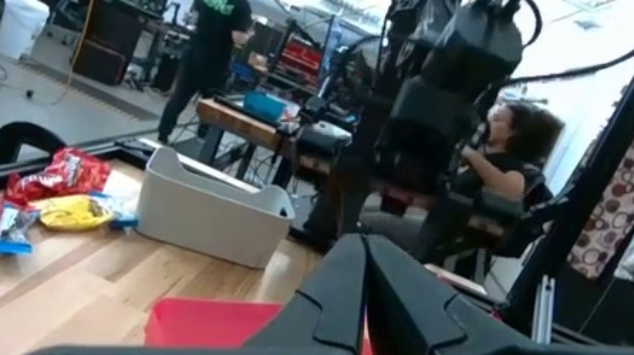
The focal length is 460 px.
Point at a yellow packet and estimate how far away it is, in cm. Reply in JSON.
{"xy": [68, 212], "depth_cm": 50.8}
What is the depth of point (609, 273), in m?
3.105
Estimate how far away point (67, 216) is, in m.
0.500
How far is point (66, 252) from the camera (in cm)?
46.2
